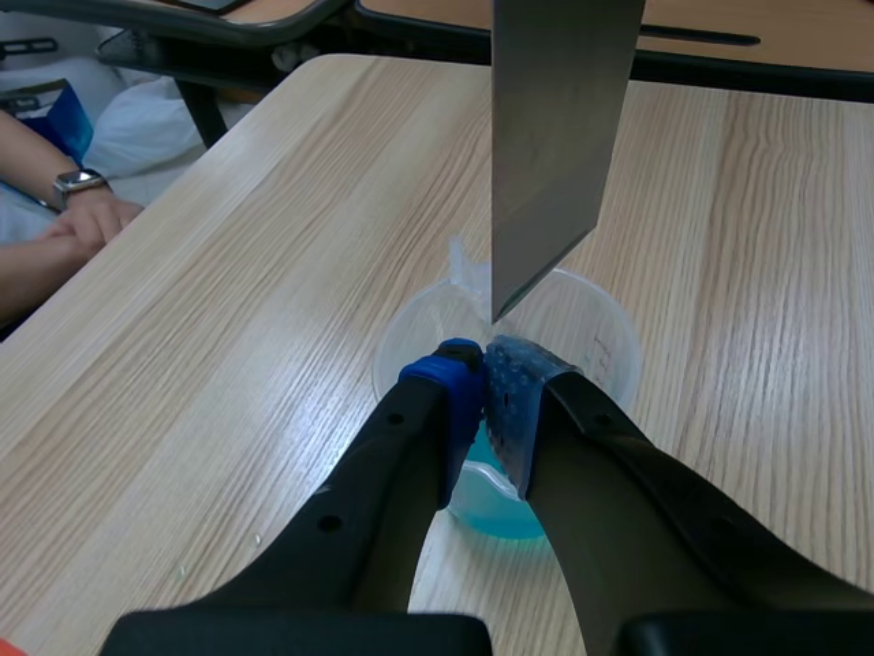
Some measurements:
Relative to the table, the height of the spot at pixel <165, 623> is 200mm.
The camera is 245mm above the table.
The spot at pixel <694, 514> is 180mm above the table.
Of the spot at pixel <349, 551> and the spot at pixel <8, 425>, the spot at pixel <349, 551> is higher.
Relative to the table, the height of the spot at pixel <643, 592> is 169mm.
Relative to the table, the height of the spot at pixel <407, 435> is 174mm.
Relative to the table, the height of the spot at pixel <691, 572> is 180mm.
